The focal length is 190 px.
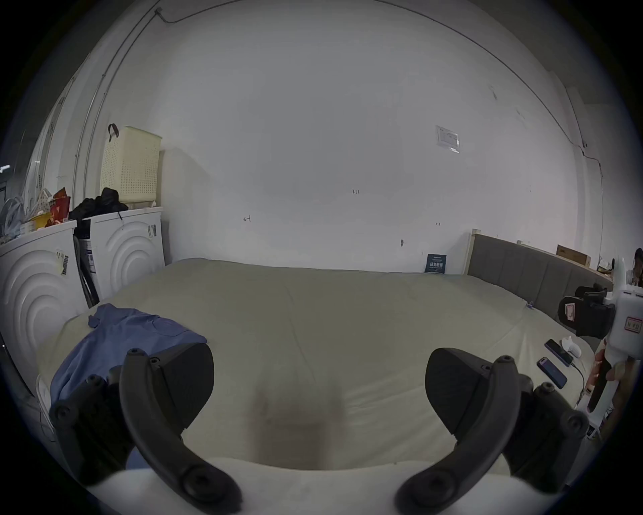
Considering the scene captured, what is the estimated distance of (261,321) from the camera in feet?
1.762

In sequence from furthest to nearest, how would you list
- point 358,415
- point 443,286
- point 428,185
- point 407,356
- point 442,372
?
point 428,185 > point 443,286 > point 407,356 > point 358,415 > point 442,372

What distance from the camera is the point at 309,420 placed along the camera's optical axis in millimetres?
251

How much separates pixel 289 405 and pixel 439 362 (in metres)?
0.324

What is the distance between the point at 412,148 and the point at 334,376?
129.1 cm

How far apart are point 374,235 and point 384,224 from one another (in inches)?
3.91

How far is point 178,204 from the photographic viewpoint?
39.94 inches

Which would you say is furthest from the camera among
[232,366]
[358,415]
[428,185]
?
[428,185]

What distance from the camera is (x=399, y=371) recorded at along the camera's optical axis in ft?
1.213

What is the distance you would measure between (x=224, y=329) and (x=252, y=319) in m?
0.094

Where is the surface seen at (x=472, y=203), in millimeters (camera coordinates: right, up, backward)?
(1146, 422, -1116)

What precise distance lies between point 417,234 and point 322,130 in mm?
894

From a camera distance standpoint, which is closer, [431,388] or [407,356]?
[431,388]

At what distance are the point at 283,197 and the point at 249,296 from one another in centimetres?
62.8

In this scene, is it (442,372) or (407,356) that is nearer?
(442,372)

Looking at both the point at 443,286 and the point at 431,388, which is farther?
the point at 443,286

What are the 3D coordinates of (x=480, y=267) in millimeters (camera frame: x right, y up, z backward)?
(1083, -64, -1011)

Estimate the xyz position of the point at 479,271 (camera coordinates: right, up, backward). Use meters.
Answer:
(1.078, -0.087, -1.016)

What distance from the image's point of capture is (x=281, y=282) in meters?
0.853

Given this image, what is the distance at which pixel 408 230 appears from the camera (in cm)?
114.5

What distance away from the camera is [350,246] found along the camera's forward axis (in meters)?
1.149

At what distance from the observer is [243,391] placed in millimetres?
292

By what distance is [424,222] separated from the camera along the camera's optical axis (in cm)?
113.7
